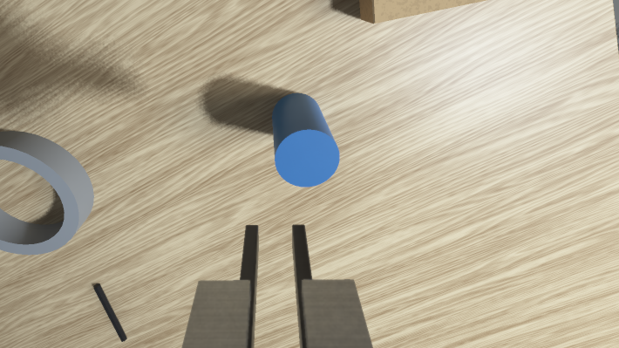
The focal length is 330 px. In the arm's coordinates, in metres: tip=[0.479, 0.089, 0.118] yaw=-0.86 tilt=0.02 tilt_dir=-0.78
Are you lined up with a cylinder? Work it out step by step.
Cylinder: pixel (302, 141)
Going straight down, the gripper lands at: (270, 116)
Error right in the picture ~ 0.017 m
Error up in the picture ~ 0.010 m, after correcting for the viewing angle (in raw pixels, the point is below the landing spot)
Picture right, in the arm's axes = (cos(yaw), sin(yaw)) = (cos(-0.86), sin(-0.86)) = (0.652, -0.758)
Picture up, in the arm's axes = (-sin(yaw), cos(yaw)) = (0.758, 0.652)
Move = error right * picture right + error up * picture up = 0.017 * (0.652, -0.758) + 0.010 * (0.758, 0.652) = (0.019, -0.006) m
New position = tip + move = (0.479, 0.089) + (0.019, -0.006) = (0.498, 0.083) m
Distance to move = sqrt(0.019**2 + (-0.006)**2) = 0.01992 m
Lined up (within 0.02 m)? 0.01992 < 0.02, so yes
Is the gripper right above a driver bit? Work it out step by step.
Driver bit: pixel (110, 311)
Going straight down, the gripper lands at: (270, 116)
Error right in the picture ~ -0.158 m
Error up in the picture ~ -0.196 m
Picture right, in the arm's axes = (cos(yaw), sin(yaw)) = (cos(-0.86), sin(-0.86)) = (0.652, -0.758)
Picture up, in the arm's axes = (-sin(yaw), cos(yaw)) = (0.758, 0.652)
Move = error right * picture right + error up * picture up = -0.158 * (0.652, -0.758) + (-0.196) * (0.758, 0.652) = (-0.252, -0.008) m
New position = tip + move = (0.479, 0.089) + (-0.252, -0.008) = (0.227, 0.081) m
Distance to move = sqrt((-0.252)**2 + (-0.008)**2) = 0.252 m
Lined up (within 0.02 m)? 0.252 >= 0.02, so no
